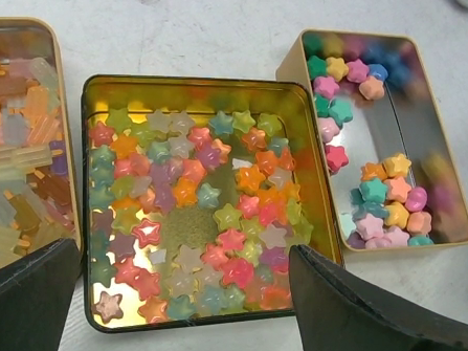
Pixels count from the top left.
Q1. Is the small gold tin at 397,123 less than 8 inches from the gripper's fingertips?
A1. No

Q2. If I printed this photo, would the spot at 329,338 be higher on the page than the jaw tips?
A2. No

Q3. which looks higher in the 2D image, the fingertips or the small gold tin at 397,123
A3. The small gold tin at 397,123

